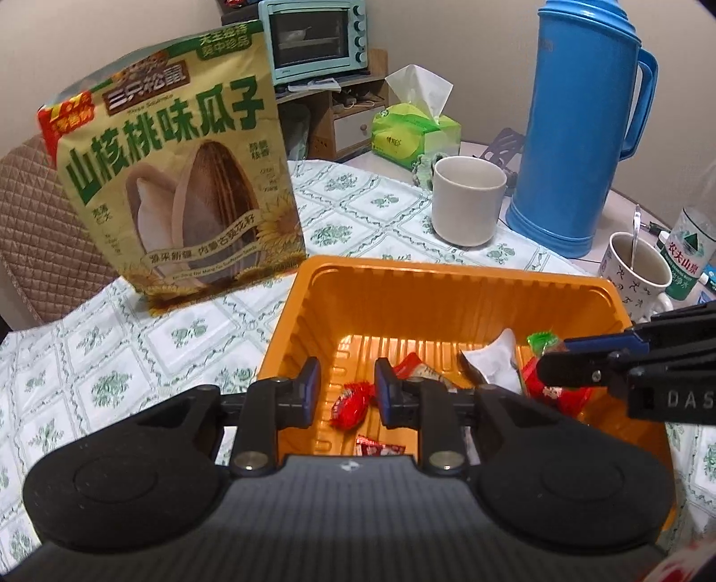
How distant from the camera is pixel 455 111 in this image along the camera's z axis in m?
1.02

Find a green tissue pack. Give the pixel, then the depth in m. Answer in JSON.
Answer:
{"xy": [415, 134], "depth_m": 0.484}

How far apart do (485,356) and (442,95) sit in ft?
1.42

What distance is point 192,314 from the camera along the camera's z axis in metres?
0.32

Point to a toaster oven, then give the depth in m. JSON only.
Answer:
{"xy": [317, 40], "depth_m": 0.927}

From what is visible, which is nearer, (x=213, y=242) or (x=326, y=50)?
(x=213, y=242)

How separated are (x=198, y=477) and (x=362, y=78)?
4.186ft

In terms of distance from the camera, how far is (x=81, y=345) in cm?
28.5

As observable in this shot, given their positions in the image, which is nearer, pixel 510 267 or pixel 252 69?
pixel 252 69

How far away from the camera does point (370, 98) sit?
1.15 metres

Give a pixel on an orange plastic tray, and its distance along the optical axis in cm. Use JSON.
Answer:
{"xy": [447, 273], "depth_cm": 24.8}

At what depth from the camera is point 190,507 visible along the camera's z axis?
4.3 centimetres

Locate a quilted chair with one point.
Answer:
(31, 233)

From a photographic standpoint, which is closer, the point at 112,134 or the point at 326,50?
the point at 112,134

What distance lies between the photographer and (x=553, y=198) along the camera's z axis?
33.0 centimetres

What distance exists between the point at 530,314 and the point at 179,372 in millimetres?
310

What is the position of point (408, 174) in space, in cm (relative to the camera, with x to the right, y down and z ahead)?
(9.9, -18.2, 53.3)

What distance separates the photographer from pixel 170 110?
0.650 feet

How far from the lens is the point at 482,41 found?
0.78 metres

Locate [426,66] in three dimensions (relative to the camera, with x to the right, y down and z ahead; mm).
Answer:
(272, -760, 971)

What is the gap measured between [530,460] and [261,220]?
0.29 metres

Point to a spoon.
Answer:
[635,228]

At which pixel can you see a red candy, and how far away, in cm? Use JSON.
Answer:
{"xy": [353, 405], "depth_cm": 22.0}
